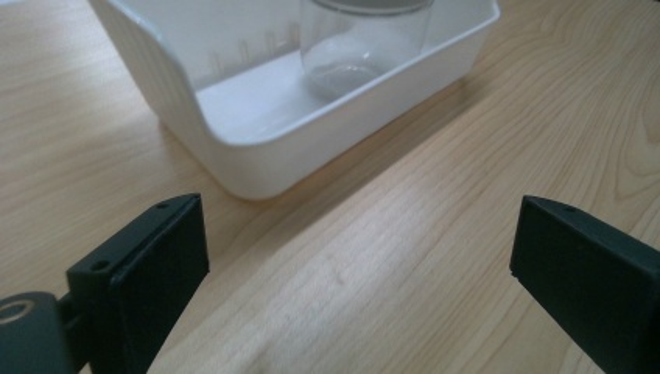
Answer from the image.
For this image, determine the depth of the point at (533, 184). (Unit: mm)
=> 198 millimetres
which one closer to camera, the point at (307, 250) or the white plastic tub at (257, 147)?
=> The white plastic tub at (257, 147)
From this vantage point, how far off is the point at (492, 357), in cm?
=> 13.7 centimetres
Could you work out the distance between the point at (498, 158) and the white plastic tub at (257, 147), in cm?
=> 15.4 centimetres
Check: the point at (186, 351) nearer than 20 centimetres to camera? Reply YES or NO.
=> YES
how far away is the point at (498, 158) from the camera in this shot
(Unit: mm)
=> 211 millimetres
